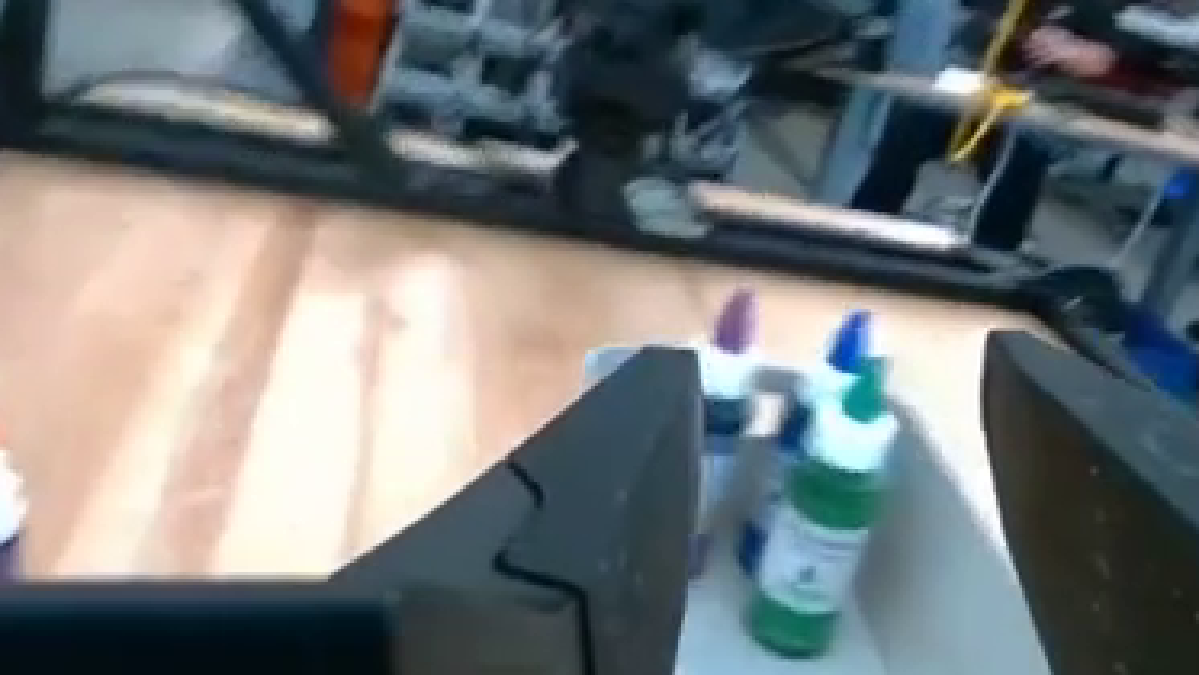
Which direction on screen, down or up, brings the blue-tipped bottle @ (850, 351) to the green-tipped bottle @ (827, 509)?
Down
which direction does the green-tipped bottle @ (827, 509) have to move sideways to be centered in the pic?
Left
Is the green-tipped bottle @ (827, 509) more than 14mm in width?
Yes
